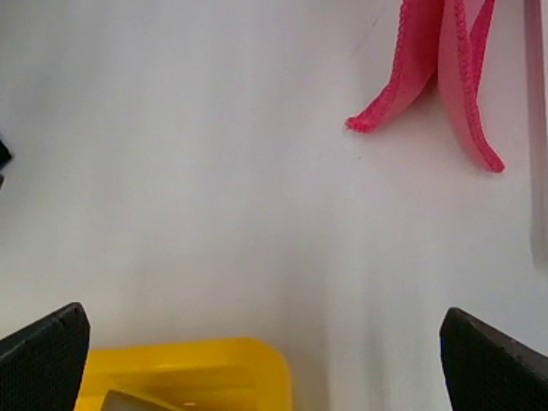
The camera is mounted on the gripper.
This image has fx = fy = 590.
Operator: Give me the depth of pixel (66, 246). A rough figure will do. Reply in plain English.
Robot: Measured from the camera, pixel (66, 246) is 35 cm away.
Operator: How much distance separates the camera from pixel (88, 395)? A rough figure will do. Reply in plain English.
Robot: Relative to the camera, pixel (88, 395) sits at a depth of 29 cm.
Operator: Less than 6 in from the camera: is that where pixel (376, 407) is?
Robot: no
